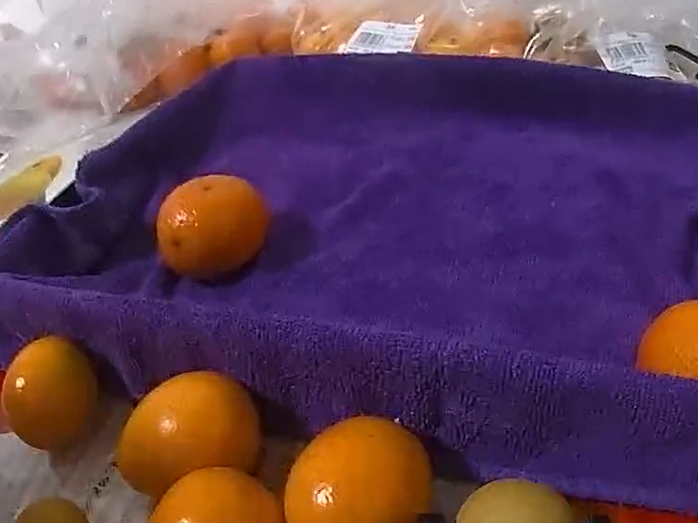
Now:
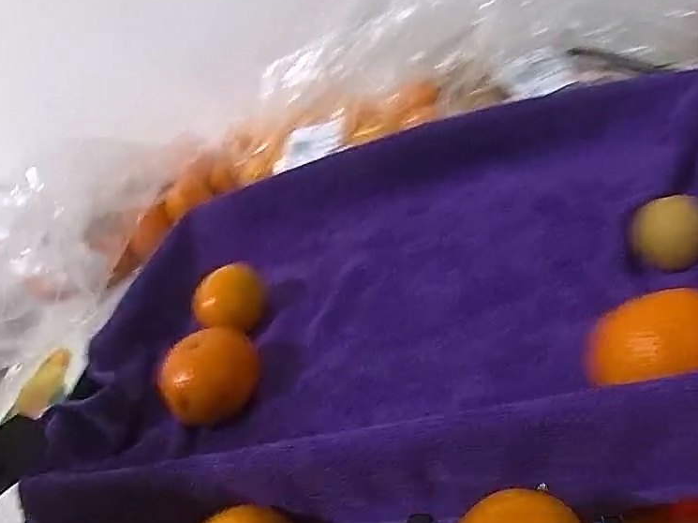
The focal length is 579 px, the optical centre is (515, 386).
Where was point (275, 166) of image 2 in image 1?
[338, 46]
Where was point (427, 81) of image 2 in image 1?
[519, 21]
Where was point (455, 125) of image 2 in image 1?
[536, 70]
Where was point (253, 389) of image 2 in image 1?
[251, 254]
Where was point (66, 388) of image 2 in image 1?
[48, 195]
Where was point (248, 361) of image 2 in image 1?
[257, 223]
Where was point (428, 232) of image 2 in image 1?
[478, 162]
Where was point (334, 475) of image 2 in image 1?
[330, 369]
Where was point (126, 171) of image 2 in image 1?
[187, 2]
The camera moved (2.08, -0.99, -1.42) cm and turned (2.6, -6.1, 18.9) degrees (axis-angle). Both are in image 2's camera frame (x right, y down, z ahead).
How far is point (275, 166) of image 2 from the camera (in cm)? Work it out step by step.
In image 1: (338, 46)
Lens distortion: too large to triangulate
Depth by eye: about 36.4 cm
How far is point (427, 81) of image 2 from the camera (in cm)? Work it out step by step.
In image 1: (519, 21)
Lens distortion: too large to triangulate
Depth by eye: about 34.9 cm
